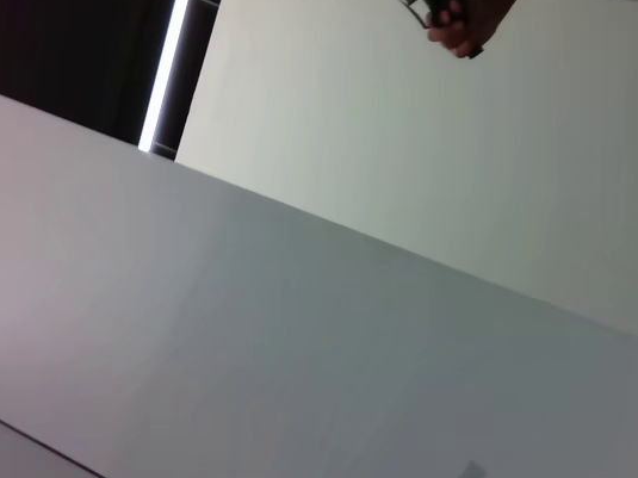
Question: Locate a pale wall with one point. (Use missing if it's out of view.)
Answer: (437, 192)

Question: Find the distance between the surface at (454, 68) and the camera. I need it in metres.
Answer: Approx. 2.30 meters.

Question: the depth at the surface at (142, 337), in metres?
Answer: Approx. 0.88 meters.

